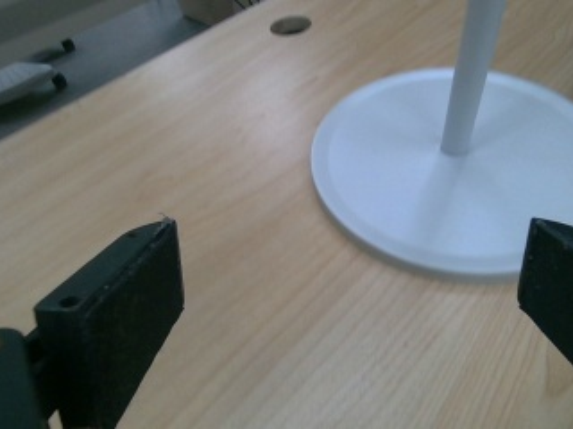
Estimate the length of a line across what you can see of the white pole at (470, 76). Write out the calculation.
Actual size ≈ 1.7 cm
Edge pixels: (455, 73), (483, 79)
Apparent size = √((483 - 455)² + (79 - 73)²) = 29 px
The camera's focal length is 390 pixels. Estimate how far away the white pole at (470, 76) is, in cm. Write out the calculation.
Depth = focal length × actual size / apparent size = 390 × 1.7 / 29 = 22.9 cm
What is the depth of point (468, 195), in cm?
24.8
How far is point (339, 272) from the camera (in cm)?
23.0
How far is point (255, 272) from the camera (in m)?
0.236
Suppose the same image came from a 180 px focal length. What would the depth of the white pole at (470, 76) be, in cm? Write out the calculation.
Depth = focal length × actual size / apparent size = 180 × 1.7 / 29 = 10.6 cm
